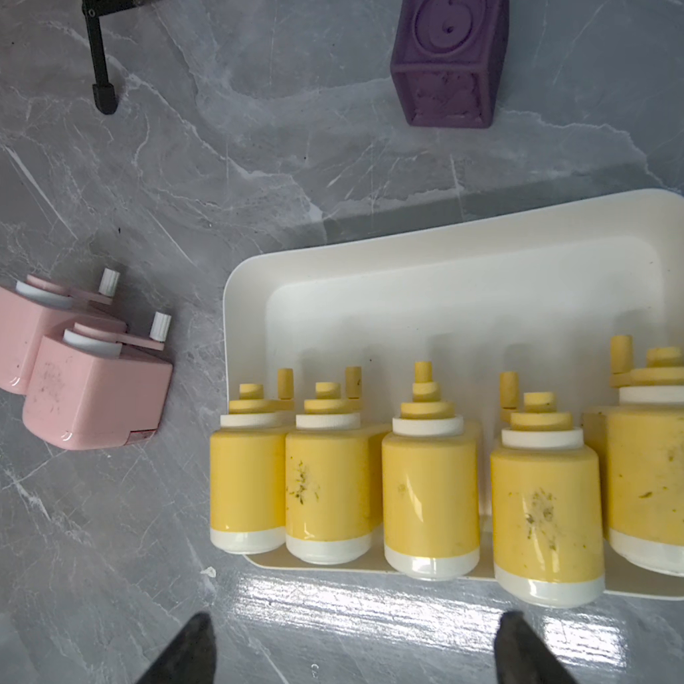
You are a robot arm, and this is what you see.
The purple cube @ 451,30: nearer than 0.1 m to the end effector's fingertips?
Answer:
no
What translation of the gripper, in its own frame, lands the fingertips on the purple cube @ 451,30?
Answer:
0.049 m to the right, 0.139 m up, 0.233 m forward
